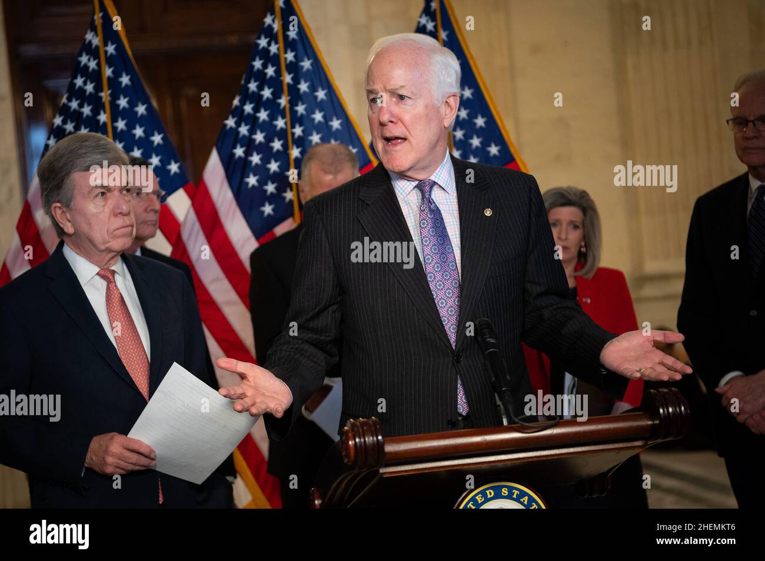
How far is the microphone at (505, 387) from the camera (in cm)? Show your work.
Opposite edges: (474, 323), (548, 428)
Actual span parallel to the image plane ≈ 26.1 cm
Span in pixels = √((548 - 474)² + (428 - 323)²) = 128 px
Focal length ≈ 870 px
Distance = focal length × actual span / span in pixels = 870 × 26.1 / 128 = 177.4 cm
